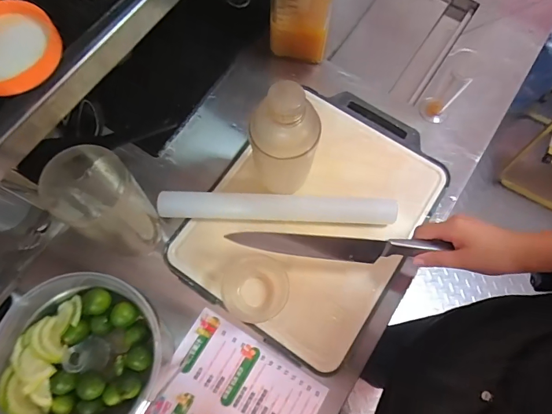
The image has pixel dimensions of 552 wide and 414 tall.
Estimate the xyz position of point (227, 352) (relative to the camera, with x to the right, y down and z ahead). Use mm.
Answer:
(-69, 206, 538)

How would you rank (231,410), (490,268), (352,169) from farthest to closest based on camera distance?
(352,169) > (231,410) > (490,268)

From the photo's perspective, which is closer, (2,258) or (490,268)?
(490,268)

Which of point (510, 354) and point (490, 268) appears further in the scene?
point (490, 268)

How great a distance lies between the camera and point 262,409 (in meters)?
0.52

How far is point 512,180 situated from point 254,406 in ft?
4.48

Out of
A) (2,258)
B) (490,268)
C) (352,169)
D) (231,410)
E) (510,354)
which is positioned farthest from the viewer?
(2,258)

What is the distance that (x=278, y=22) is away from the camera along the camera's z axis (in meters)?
0.62

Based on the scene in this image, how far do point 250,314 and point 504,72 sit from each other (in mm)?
624

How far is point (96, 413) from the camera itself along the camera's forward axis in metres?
0.38

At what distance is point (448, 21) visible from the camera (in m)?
0.77

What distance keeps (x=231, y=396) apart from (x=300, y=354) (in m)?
0.11

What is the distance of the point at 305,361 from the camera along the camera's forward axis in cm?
51.8

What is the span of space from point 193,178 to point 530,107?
1374 millimetres

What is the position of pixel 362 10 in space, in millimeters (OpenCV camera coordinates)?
(174, -397, 768)

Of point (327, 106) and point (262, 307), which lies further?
point (327, 106)

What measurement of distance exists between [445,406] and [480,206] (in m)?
1.27

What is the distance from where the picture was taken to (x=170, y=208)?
0.56 metres

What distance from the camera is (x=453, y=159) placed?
0.63m

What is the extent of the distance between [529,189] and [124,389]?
1549 mm

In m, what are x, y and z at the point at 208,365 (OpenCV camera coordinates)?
(-0.094, 0.221, 0.533)

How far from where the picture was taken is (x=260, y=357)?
0.54 meters

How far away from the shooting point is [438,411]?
15.70 inches
